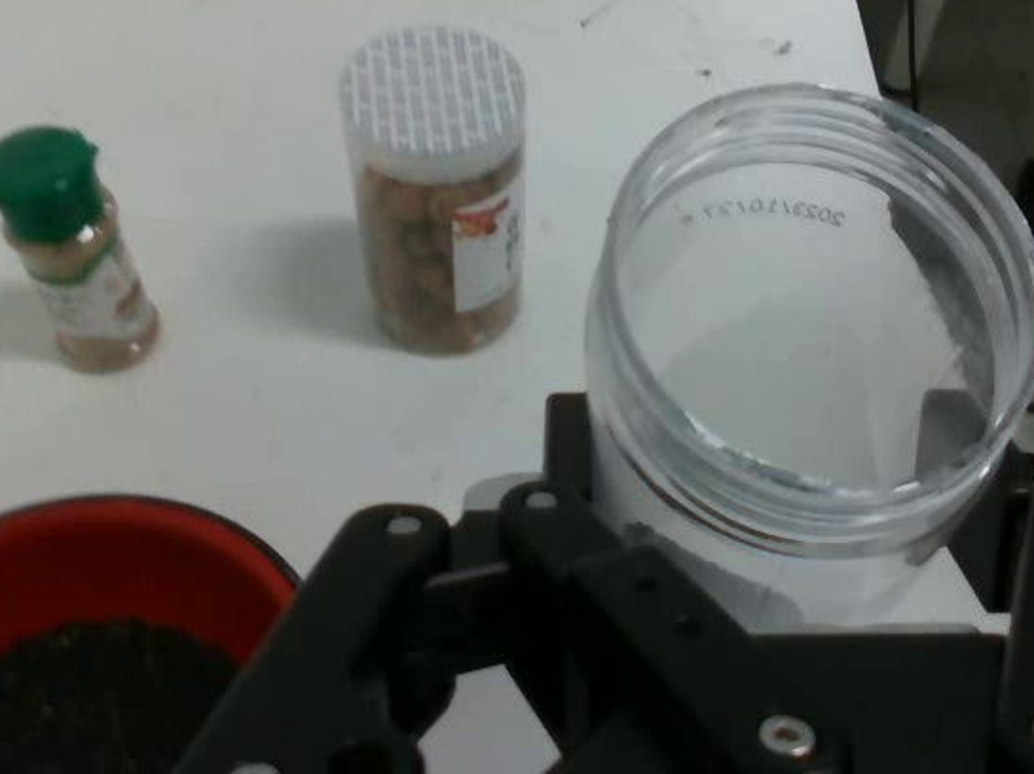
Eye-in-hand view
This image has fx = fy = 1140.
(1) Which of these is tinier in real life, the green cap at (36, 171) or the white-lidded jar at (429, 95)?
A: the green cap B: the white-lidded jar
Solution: A
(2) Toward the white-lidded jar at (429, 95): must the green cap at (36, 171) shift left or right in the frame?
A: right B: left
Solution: A
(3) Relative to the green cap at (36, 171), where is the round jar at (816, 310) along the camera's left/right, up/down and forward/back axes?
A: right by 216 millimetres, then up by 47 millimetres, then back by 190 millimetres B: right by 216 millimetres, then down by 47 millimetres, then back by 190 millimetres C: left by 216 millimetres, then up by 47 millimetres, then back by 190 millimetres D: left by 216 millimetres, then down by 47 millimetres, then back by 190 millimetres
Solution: B
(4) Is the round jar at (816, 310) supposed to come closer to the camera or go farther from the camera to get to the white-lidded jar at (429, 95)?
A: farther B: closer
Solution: A
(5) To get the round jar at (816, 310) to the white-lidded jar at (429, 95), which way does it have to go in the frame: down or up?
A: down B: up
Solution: B
